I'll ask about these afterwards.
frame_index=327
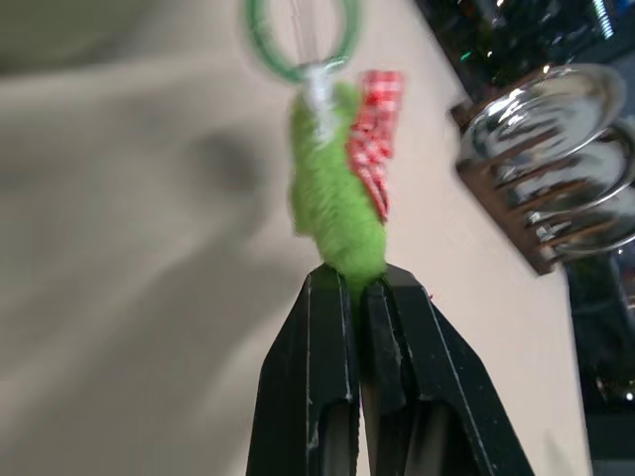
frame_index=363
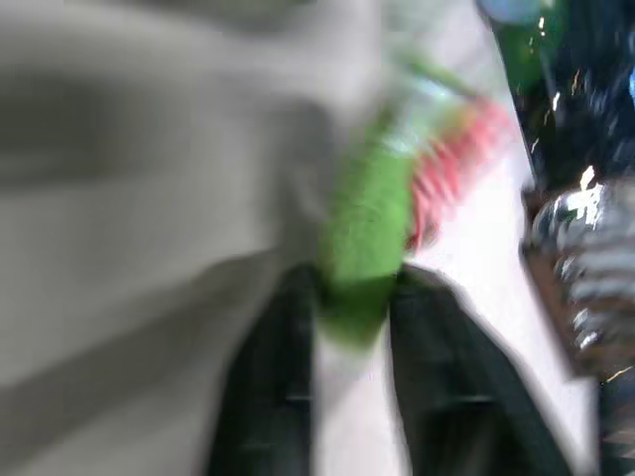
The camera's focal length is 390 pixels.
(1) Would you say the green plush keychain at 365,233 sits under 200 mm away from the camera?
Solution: yes
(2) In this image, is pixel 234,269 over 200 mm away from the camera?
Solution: no
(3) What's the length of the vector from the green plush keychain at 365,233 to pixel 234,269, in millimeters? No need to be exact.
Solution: Close to 38 mm.
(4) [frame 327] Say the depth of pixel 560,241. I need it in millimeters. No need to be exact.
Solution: I'd say 494 mm.
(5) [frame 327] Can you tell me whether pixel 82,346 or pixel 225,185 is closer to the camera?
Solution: Pixel 82,346 is in front.
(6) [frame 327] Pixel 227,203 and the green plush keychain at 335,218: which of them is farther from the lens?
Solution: That would be pixel 227,203.
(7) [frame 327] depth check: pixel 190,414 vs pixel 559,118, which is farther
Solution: That's pixel 559,118.
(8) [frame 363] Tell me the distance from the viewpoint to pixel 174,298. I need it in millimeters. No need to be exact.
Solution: I'd say 90 mm.
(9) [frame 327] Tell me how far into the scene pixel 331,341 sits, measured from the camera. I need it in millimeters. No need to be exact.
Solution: Approximately 66 mm.
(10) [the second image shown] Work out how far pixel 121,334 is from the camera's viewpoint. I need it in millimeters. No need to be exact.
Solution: 81 mm from the camera.
